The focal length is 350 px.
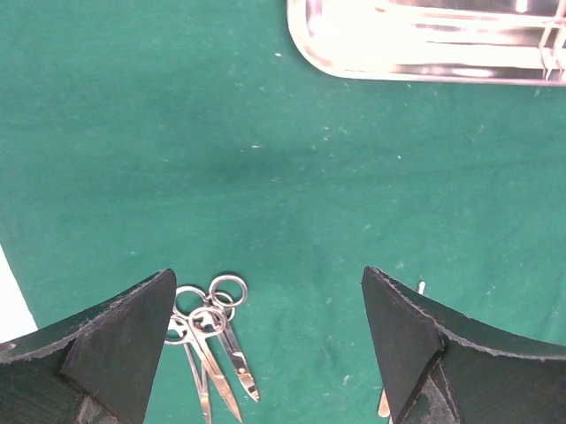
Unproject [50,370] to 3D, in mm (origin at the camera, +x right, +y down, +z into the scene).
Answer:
(-47, 31, 67)

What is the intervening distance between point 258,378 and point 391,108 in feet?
0.776

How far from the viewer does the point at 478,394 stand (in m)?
0.062

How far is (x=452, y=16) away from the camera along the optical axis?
0.207 meters

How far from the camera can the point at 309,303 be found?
269mm

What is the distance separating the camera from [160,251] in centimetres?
23.6

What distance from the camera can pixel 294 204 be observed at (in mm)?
238

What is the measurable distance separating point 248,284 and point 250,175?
0.083 m

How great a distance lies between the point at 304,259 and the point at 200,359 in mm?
118

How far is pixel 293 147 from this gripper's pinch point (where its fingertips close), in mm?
102

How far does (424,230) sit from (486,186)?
0.055 meters

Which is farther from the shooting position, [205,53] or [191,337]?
[191,337]

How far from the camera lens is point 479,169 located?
24.7 centimetres

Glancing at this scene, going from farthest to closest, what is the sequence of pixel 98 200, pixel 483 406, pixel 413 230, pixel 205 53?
pixel 413 230 → pixel 98 200 → pixel 205 53 → pixel 483 406

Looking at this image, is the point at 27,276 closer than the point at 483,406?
No

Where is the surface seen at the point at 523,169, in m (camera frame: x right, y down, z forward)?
(0.174, -0.034, 0.252)

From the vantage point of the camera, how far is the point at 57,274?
0.761 ft

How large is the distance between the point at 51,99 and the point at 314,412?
316mm

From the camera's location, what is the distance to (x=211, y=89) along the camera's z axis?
204mm

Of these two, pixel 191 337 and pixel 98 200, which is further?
pixel 191 337

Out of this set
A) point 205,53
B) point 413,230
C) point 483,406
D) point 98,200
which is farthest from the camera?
point 413,230

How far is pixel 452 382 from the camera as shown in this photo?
0.071 meters

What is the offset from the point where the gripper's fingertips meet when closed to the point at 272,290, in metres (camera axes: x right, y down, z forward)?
(-0.004, 0.032, 0.112)

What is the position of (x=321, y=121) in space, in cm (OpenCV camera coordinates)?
(2.1, -6.0, 22.0)

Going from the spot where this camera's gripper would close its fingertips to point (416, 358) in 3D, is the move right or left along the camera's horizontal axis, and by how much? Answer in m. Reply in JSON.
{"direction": "right", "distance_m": 0.042}

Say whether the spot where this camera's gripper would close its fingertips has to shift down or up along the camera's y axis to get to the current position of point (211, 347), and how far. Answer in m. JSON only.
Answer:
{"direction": "down", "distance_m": 0.081}

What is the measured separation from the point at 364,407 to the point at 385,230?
0.181 metres
